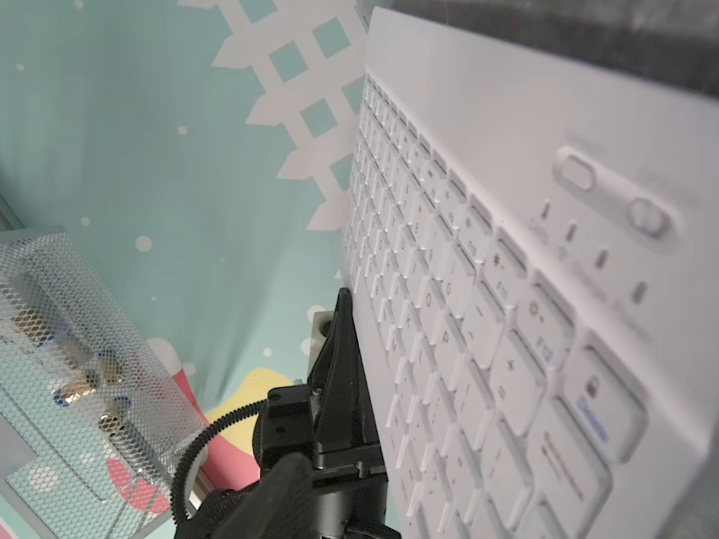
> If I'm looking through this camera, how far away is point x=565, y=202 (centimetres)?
6.5 centimetres.
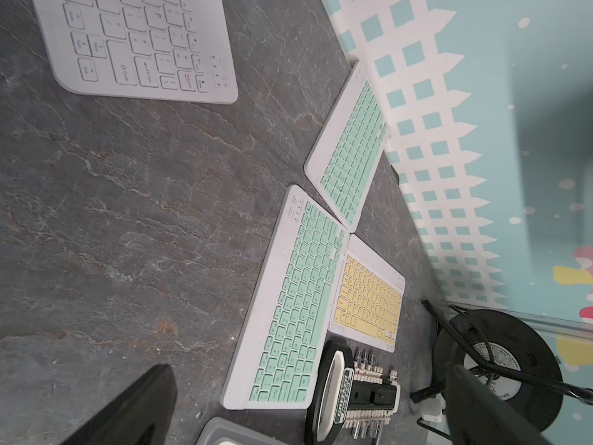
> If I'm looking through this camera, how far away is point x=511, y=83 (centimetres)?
41.6 centimetres.
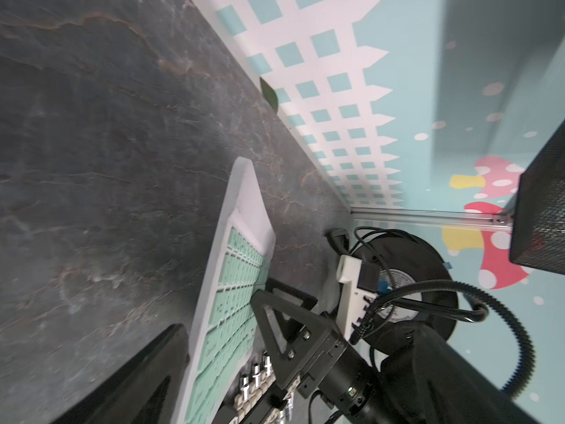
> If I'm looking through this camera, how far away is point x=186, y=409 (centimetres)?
11.6 centimetres.
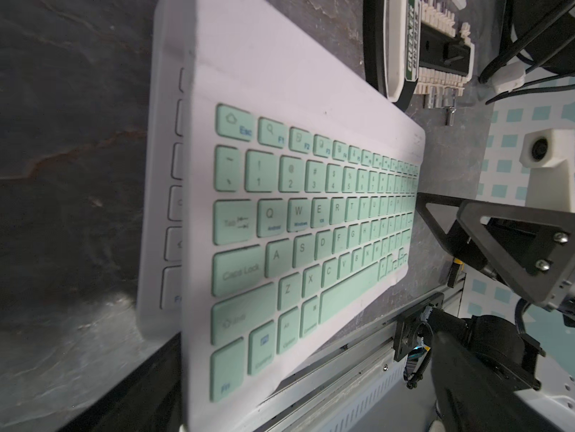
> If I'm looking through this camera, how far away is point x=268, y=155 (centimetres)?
9.7 centimetres.
